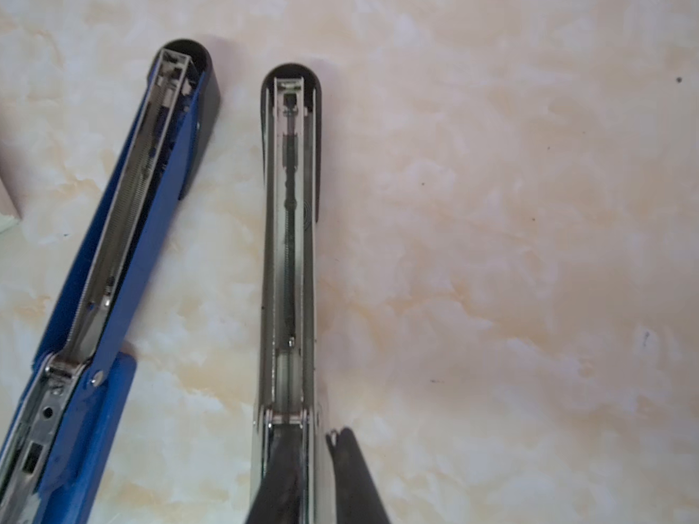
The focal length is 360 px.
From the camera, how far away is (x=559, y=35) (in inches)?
8.00

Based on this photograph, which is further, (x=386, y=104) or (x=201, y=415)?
(x=386, y=104)

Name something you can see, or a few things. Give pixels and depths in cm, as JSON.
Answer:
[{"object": "grey stapler", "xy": [287, 236], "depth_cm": 14.9}, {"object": "blue stapler", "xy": [116, 236], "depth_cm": 14.1}]

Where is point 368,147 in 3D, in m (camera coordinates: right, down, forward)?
(0.009, -0.055, 0.184)

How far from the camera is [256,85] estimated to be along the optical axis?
7.21 inches

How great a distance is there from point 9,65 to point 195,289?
159 mm

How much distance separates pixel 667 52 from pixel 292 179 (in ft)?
0.710

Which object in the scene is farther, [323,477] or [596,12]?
[596,12]

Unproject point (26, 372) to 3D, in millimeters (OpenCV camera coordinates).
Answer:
(-150, 48, 152)

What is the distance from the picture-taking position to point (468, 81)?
0.194 meters

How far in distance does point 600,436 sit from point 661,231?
0.098 metres

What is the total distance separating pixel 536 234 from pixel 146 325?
0.630 feet

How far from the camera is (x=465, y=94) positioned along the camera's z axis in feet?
0.633

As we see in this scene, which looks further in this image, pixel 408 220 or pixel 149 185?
pixel 408 220

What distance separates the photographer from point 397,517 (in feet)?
0.524

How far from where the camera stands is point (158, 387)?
157 millimetres

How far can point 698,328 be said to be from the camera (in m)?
0.184

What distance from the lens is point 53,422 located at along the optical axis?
12.8 cm
